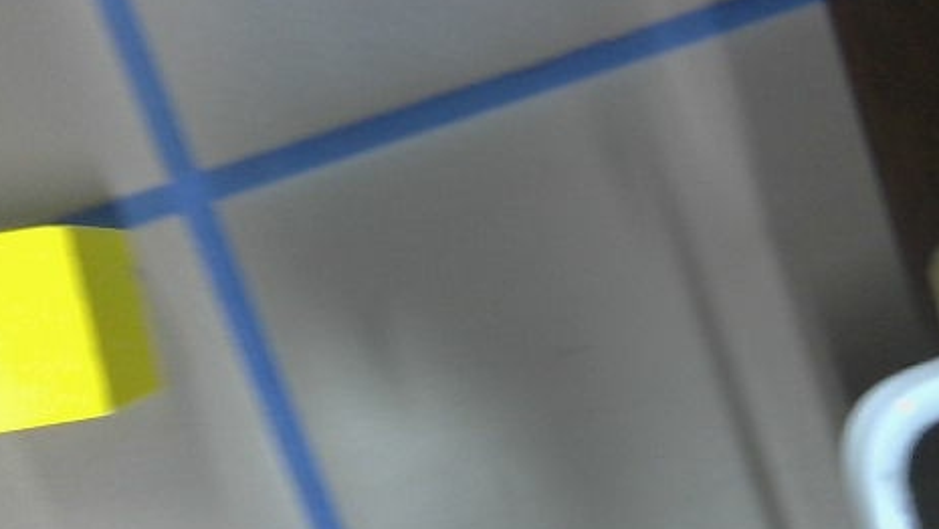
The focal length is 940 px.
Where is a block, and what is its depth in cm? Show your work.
Position in the image: (35, 332)
Edge pixels: (14, 230), (42, 424)
Size in pixels = sqrt((42 - 14)**2 + (424 - 230)**2) = 196 px
Actual size ~ 5.0 cm
Distance = focal length * actual size / size in pixels = 940 * 5.0 / 196 = 24.0 cm
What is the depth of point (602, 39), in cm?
30.0
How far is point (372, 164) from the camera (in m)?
0.295
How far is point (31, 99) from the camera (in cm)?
28.1
